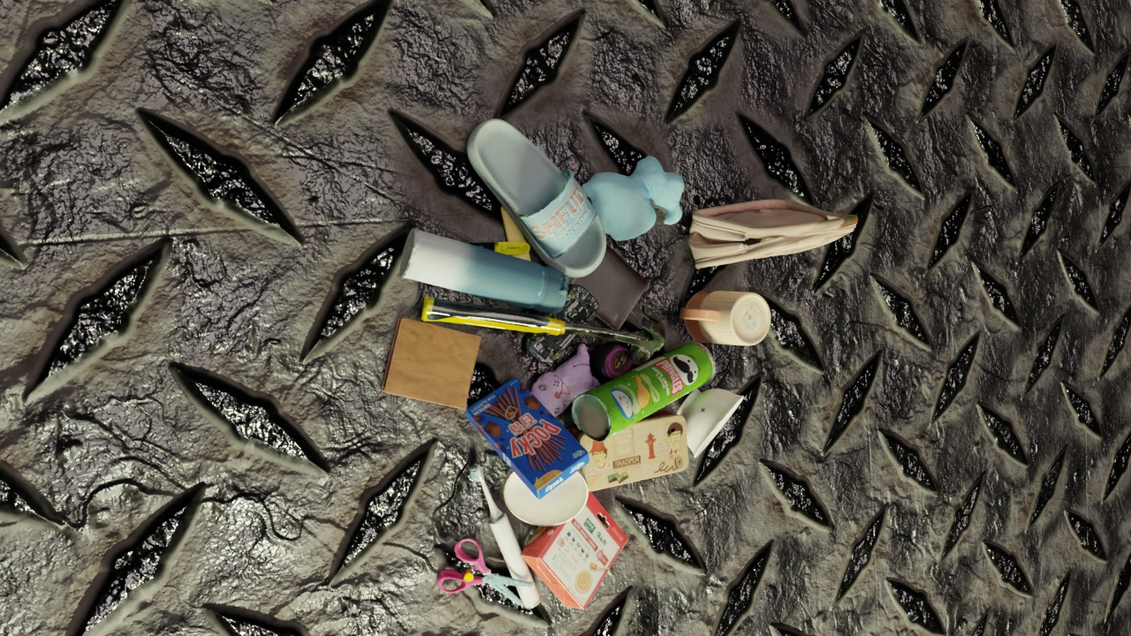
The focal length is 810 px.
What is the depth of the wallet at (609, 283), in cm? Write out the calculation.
Opposite edges: (572, 279), (621, 326)
True size parallel to the image plane ≈ 9.9 cm
Size in the image = √((621 - 572)² + (326 - 279)²) = 68 px
Distance = focal length · true size / size in the image = 810 · 9.9 / 68 = 117.9 cm
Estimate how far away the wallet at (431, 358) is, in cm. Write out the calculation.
Opposite edges: (389, 352), (473, 371)
True size parallel to the image plane ≈ 11.2 cm
Size in the image = √((473 - 389)² + (371 - 352)²) = 86 px
Distance = focal length · true size / size in the image = 810 · 11.2 / 86 = 105.5 cm
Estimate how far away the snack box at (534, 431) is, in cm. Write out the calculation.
Opposite edges: (490, 393), (565, 480)
True size parallel to the image plane ≈ 15.0 cm
Size in the image = √((565 - 490)² + (480 - 393)²) = 115 px
Distance = focal length · true size / size in the image = 810 · 15.0 / 115 = 105.7 cm
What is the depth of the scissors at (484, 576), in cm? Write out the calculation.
Opposite edges: (441, 569), (531, 586)
True size parallel to the image plane ≈ 12.2 cm
Size in the image = √((531 - 441)² + (586 - 569)²) = 92 px
Distance = focal length · true size / size in the image = 810 · 12.2 / 92 = 107.4 cm
